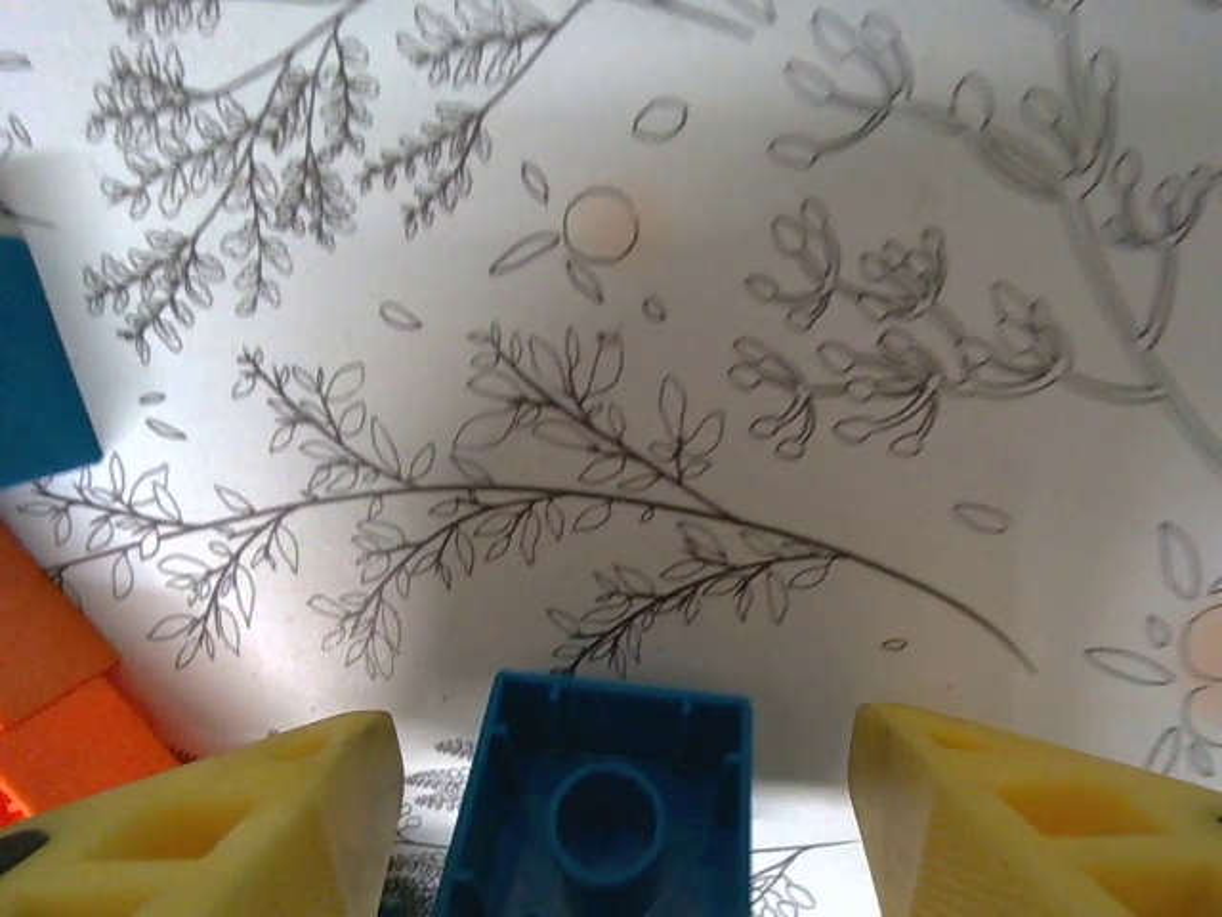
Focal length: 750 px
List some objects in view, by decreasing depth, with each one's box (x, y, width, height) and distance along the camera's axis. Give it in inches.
- orange toy block: [0, 523, 118, 211]; 4.0 in
- orange toy block: [0, 678, 178, 138]; 3.9 in
- blue toy block: [0, 235, 101, 252]; 3.8 in
- blue toy block: [433, 672, 319, 245]; 3.5 in

